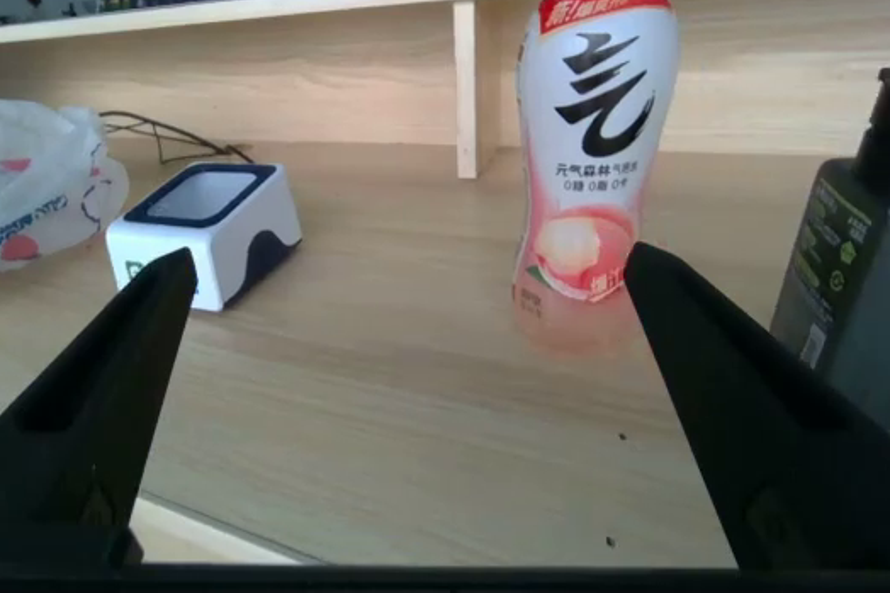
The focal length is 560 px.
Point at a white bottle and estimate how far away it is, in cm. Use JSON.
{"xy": [600, 51], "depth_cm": 21.7}
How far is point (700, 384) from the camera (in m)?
0.095
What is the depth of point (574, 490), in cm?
23.5
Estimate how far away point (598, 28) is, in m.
0.214
